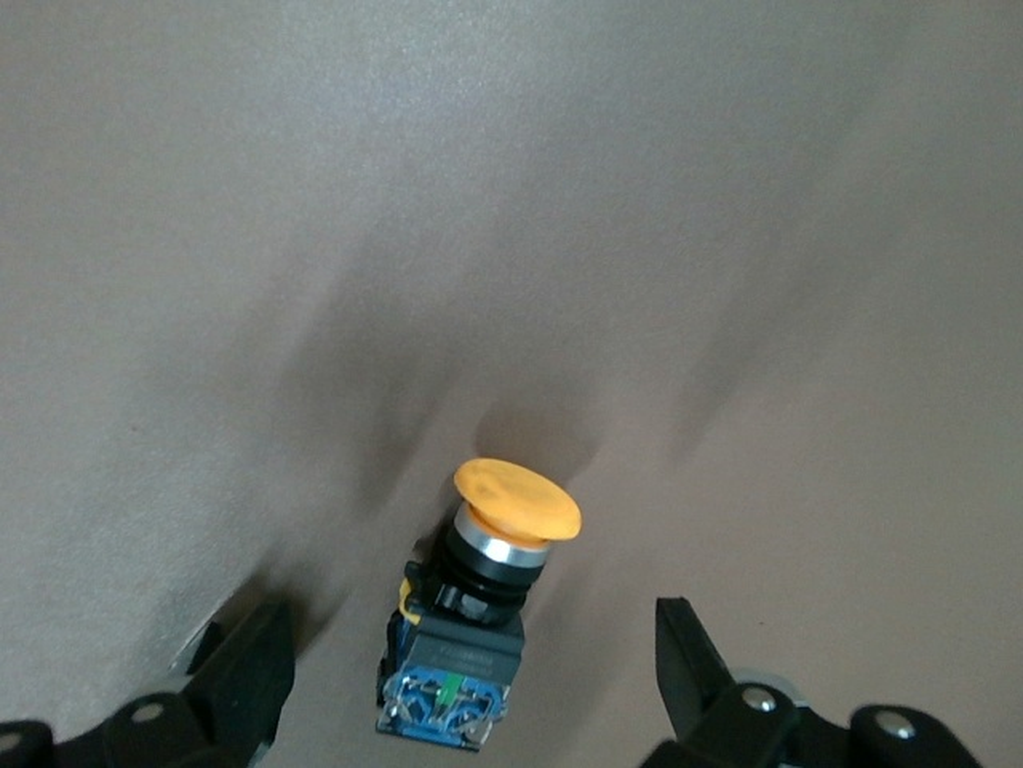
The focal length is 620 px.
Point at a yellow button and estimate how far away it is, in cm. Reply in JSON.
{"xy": [517, 500], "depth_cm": 16.9}
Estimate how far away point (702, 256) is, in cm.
19.4
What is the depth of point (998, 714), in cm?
26.0
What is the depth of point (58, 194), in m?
0.158
